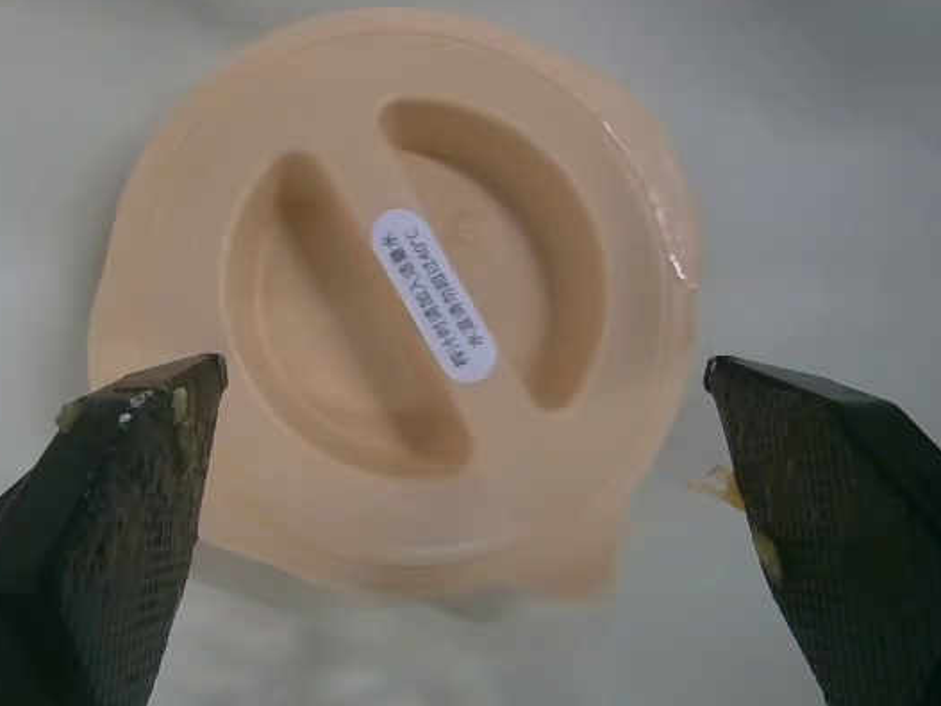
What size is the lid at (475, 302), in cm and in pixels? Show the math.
Physical size ≈ 12.0 cm
Opposite edges: (112, 238), (690, 340)
Size in pixels = √((690 - 112)² + (340 - 238)²) = 587 px
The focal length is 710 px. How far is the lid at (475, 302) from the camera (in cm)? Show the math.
Distance from the camera = focal length · physical size / size in pixels = 710 · 12.0 / 587 = 14.5 cm
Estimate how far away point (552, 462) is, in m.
0.141
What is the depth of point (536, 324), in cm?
15.1
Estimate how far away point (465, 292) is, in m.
0.143
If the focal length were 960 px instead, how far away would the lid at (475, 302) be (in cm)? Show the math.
Distance from the camera = focal length · physical size / size in pixels = 960 · 12.0 / 587 = 19.6 cm
